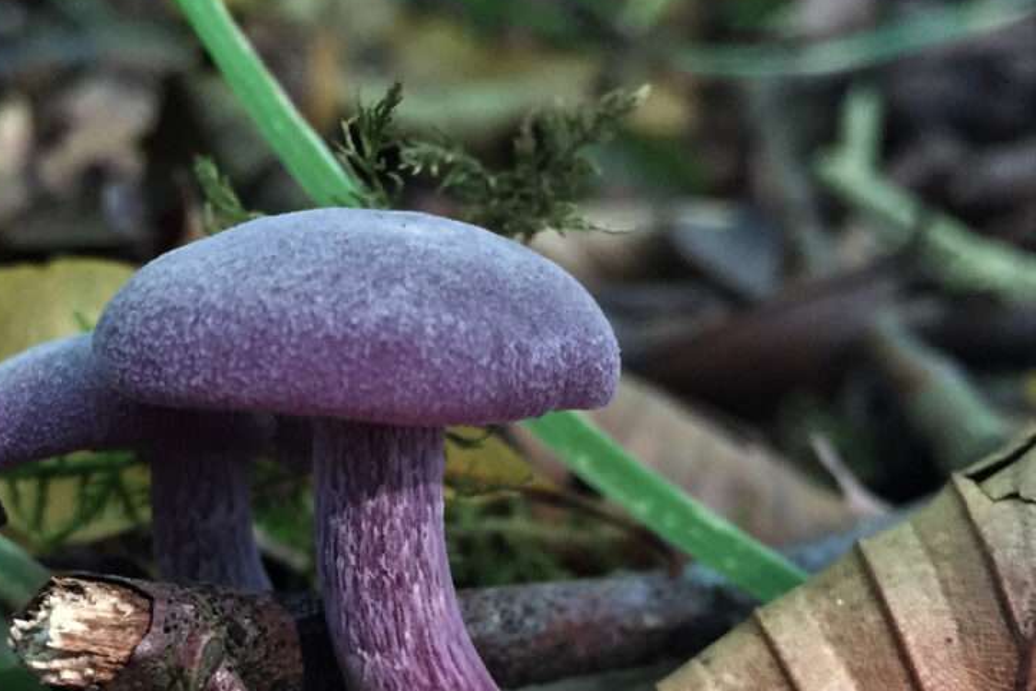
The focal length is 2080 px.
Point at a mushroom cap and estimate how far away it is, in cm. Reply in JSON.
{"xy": [358, 323], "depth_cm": 13.0}
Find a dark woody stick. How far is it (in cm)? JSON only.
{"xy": [294, 642], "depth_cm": 15.1}
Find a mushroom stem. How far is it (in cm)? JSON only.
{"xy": [440, 665], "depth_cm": 15.0}
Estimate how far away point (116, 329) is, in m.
0.136
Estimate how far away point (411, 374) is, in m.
0.130
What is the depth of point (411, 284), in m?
0.132
